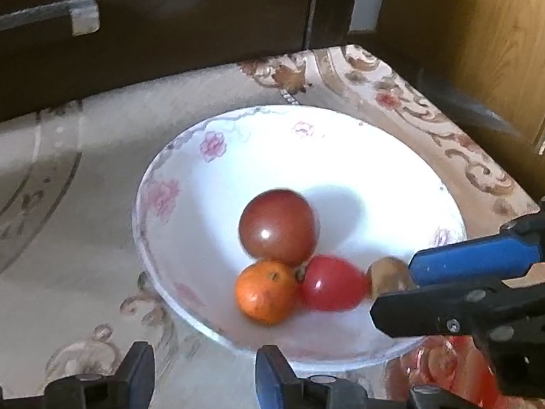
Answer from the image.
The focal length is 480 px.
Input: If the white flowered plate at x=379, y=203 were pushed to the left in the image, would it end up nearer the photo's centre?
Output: Yes
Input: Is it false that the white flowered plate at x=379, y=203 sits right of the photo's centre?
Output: No
